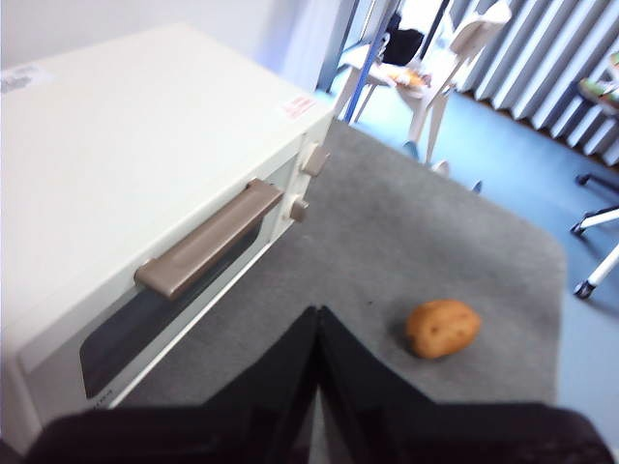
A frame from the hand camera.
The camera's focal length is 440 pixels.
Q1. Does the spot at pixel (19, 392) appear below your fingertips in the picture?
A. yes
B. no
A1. A

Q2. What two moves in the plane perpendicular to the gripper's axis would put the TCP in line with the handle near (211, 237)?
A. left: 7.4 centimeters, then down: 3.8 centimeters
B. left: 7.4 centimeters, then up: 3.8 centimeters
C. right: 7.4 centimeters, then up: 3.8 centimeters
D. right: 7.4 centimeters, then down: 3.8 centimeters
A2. A

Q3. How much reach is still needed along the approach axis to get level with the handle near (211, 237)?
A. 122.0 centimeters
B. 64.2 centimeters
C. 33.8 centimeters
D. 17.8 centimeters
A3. D

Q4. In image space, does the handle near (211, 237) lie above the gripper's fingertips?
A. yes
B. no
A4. A

